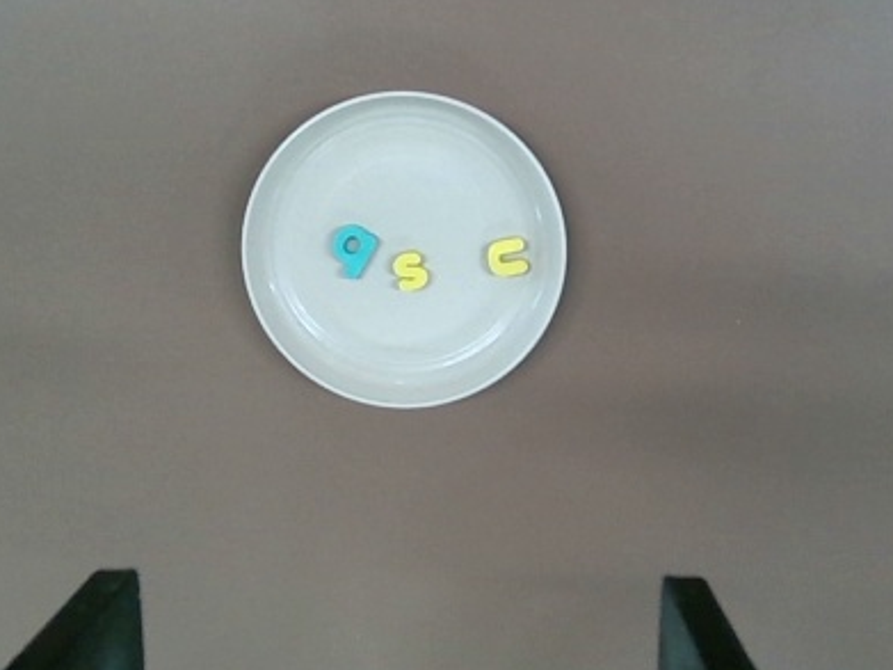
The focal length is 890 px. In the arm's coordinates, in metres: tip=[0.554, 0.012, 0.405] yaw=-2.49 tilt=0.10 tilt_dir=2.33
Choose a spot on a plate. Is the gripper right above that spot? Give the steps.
Plate: pixel (403, 222)
Going straight down, the gripper lands at: (436, 230)
Offset right in the image ≈ -0.020 m
Offset up in the image ≈ 0.005 m
Image right, in the arm's axes = (cos(yaw), sin(yaw)) = (cos(-2.49), sin(-2.49)) = (-0.795, -0.606)
Image up, in the arm's axes = (-sin(yaw), cos(yaw)) = (0.606, -0.795)
Move = offset right * image right + offset up * image up = -0.020 * (-0.795, -0.606) + 0.005 * (0.606, -0.795) = (0.019, 0.008) m
Goal = tip + move = (0.554, 0.012) + (0.019, 0.008) = (0.573, 0.020) m
Distance to move = sqrt(0.019^2 + 0.008^2) = 0.021 m
Lined up (within 0.02 m)? 0.021 >= 0.02, so no
